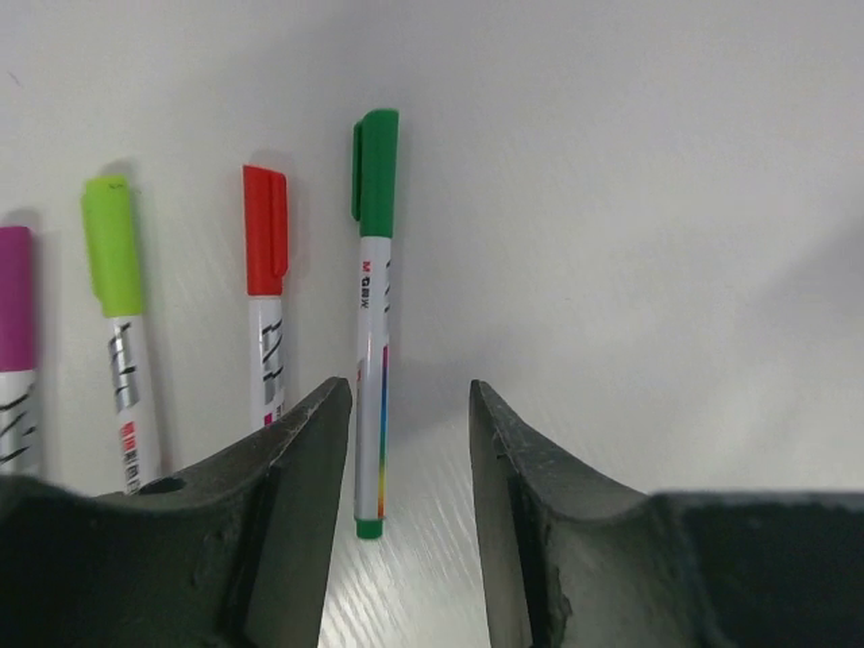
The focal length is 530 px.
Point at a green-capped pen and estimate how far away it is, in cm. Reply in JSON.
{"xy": [374, 326], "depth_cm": 17.6}
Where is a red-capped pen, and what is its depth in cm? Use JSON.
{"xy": [266, 317], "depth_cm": 16.6}
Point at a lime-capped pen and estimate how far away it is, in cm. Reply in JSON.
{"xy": [123, 339], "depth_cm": 15.6}
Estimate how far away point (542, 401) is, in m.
0.190
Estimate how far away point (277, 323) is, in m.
0.168
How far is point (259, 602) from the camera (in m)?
0.072
